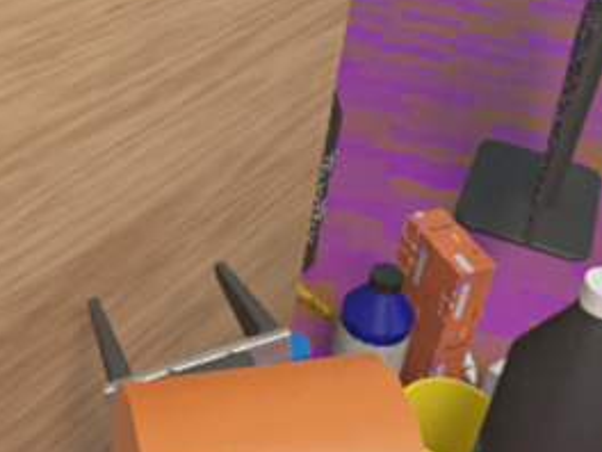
Input: Do you think the spot at (596,81) or the monitor at (516,167) is closer to the camera? Format: JSON
Output: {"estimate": "spot at (596,81)"}
Input: Can you tell how far the box at (441,295) is from the camera, in meters? Format: JSON
Output: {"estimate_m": 0.84}
Input: If you measured from the camera, how much farther would the spot at (491,154) be than the bottle at (546,444), in meters? Format: JSON
Output: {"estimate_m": 0.66}
Input: How far does the spot at (473,176) lie from the point of view of this shot, in meters? Format: JSON
Output: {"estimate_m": 1.24}
Input: Which is closer to the camera if you compare the spot at (541,108) and the spot at (473,402)? Format: JSON
Output: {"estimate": "spot at (473,402)"}
Input: what depth is the spot at (578,167) at
In meters, please. Format: JSON
Output: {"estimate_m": 1.29}
